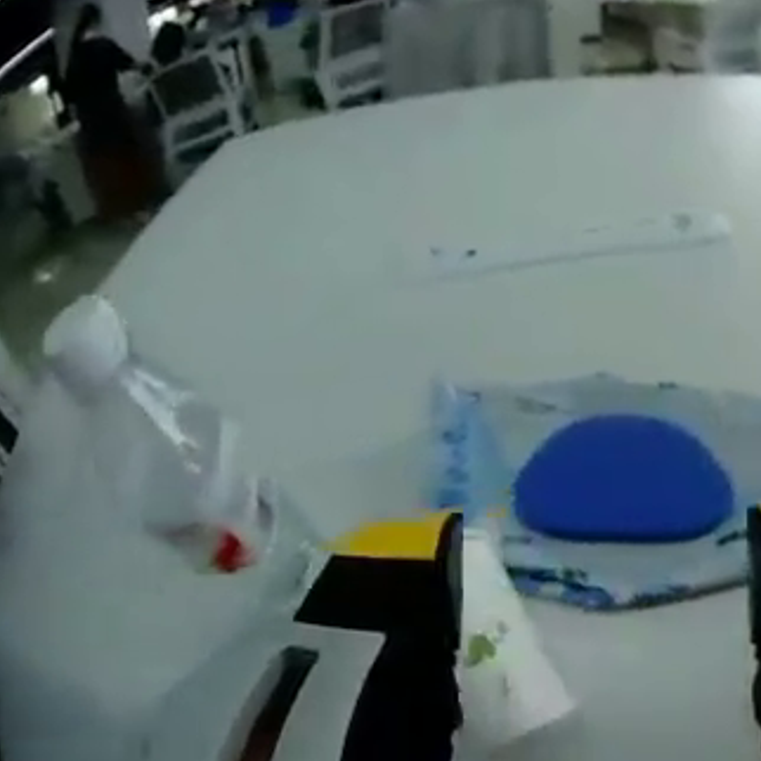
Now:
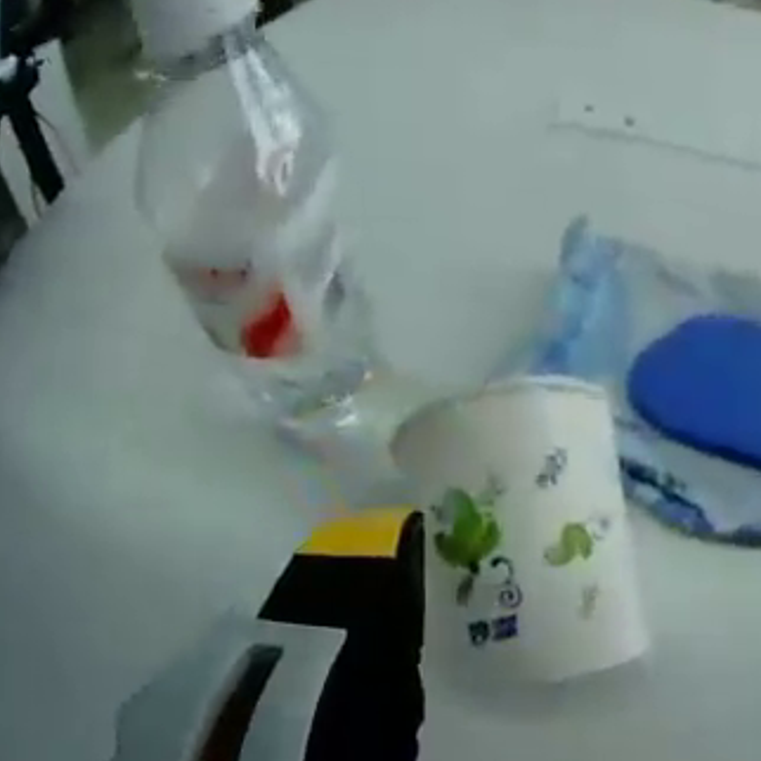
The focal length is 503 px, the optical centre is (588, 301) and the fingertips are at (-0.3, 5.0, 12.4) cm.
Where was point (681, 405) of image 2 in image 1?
[563, 510]
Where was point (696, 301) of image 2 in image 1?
[556, 416]
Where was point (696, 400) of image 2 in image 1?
[574, 502]
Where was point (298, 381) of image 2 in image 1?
[262, 580]
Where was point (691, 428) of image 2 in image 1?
[576, 527]
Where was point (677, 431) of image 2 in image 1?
[565, 532]
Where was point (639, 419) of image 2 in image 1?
[530, 532]
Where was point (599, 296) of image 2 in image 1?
[470, 441]
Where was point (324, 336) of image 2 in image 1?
[269, 542]
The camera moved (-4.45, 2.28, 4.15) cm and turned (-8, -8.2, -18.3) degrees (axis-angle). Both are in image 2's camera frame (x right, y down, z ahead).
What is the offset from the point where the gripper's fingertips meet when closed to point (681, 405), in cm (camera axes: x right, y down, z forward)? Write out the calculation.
Same point in image 1: (563, 510)
Lens distortion: too large to triangulate
Depth by eye ≈ 20.3 cm
Right of the camera ≈ 3.9 cm
Down from the camera ≈ 4.3 cm
From the fingertips = (right, down, depth) - fingertips = (3.9, 4.3, 20.3) - (-0.3, 5.0, 12.4) = (4.2, -0.7, 7.9) cm
Would closing now pinch that exact spot? no
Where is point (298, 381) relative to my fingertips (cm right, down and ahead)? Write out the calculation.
Same point in image 1: (262, 580)
Lens distortion: too large to triangulate
Depth by eye ≈ 14.4 cm
Right of the camera ≈ -9.5 cm
Down from the camera ≈ 2.6 cm
From the fingertips = (right, down, depth) - fingertips = (-9.5, 2.6, 14.4) - (-0.3, 5.0, 12.4) = (-9.2, -2.4, 2.0) cm
Would closing now pinch that exact spot? no
